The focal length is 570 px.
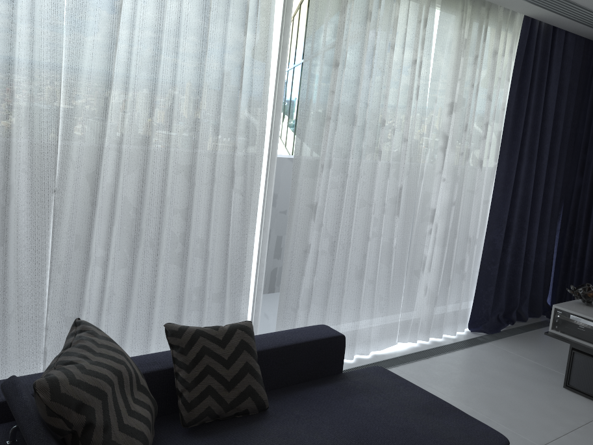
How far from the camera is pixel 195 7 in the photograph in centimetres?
281

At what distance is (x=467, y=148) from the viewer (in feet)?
14.0

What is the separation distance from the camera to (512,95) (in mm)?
4454

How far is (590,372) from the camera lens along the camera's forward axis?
3.72 m

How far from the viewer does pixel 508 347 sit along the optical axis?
14.8ft

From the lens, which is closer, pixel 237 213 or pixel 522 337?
pixel 237 213

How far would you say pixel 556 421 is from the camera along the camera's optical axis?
11.1ft

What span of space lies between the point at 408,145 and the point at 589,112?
2240 millimetres

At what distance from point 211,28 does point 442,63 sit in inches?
69.7

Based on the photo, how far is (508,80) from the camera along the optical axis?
4381 millimetres

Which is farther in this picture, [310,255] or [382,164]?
[382,164]

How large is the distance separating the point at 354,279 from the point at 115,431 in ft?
7.37

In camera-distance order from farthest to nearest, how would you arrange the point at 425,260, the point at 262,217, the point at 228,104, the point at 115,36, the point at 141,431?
the point at 425,260 → the point at 262,217 → the point at 228,104 → the point at 115,36 → the point at 141,431

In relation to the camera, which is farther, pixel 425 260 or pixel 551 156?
pixel 551 156

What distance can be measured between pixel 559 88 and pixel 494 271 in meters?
1.70

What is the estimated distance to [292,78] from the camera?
3449 mm

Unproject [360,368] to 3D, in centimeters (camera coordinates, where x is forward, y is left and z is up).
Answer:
(382, -42, -95)

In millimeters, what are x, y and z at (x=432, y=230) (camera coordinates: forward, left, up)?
(4218, -1002, -56)

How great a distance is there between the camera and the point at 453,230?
437 cm

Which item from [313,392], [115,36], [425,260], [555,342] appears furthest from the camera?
[555,342]

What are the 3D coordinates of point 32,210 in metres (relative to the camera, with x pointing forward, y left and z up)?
(2.54, 1.16, 0.05)

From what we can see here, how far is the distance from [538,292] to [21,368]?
4.29m

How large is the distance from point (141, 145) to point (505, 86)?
2.96 metres
